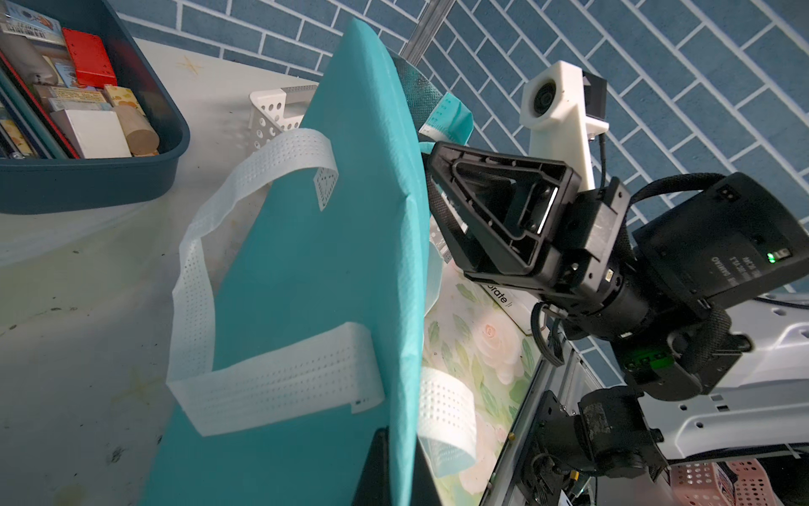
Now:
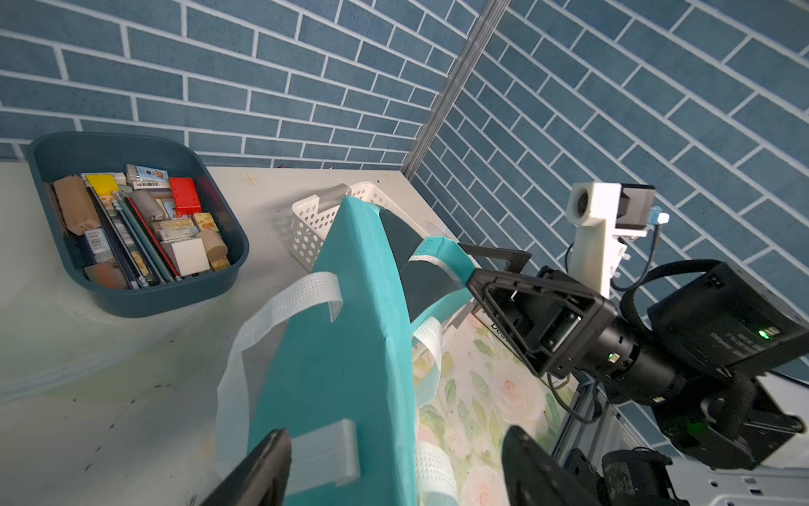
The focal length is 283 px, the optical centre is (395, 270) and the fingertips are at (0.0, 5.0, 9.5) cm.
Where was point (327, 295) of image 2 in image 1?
[315, 159]
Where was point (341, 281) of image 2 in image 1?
[334, 145]
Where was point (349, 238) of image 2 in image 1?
[354, 72]
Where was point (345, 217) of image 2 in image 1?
[350, 44]
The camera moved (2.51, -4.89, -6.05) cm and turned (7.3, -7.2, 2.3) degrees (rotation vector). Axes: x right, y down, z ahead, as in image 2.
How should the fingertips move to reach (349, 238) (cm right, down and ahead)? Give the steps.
In image 1: (354, 72)
Lens distortion: small
Without the rotation = (354, 72) rotated by (-7.3, 7.2, -2.3) degrees = (385, 124)
Disparity in y = 124 − 238 = -114 px
Pixels from centre = 124 − 270 = -146 px
Depth = (focal length × move down − pixels from centre × move ahead) ÷ disparity = (283 × (-4.89) − (-146) × (-6.05)) ÷ (-114) = (-1383.87 − 883.3) ÷ (-114) = -2267.17 ÷ (-114) = 19.9 cm
Right of the camera ≈ -3.3 cm
Down from the camera ≈ -2.1 cm
Offset = (right, down, depth) − fingertips = (-3.3, -2.1, 19.9) − (0.0, 5.0, 9.5) = (-3.3, -7.1, 10.4) cm
Is that point where the fingertips would close? no
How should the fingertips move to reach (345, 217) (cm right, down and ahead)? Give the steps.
In image 1: (350, 44)
Lens distortion: small
Without the rotation = (350, 44) rotated by (-7.3, 7.2, -2.3) degrees = (381, 101)
Disparity in y = 101 − 217 = -116 px
Pixels from centre = 101 − 270 = -169 px
Depth = (focal length × move down − pixels from centre × move ahead) ÷ disparity = (283 × (-4.89) − (-169) × (-6.05)) ÷ (-116) = (-1383.87 − 1022.45) ÷ (-116) = -2406.32 ÷ (-116) = 20.7 cm
Right of the camera ≈ -3.7 cm
Down from the camera ≈ -3.7 cm
Offset = (right, down, depth) − fingertips = (-3.7, -3.7, 20.7) − (0.0, 5.0, 9.5) = (-3.7, -8.7, 11.2) cm
Is that point where the fingertips would close? no
